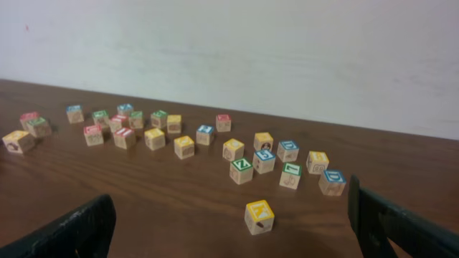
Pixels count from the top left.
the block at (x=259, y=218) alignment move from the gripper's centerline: Right by 4.1 centimeters, down by 16.4 centimeters.
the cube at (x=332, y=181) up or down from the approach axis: Down.
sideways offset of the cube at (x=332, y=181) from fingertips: Right by 16.8 centimeters.
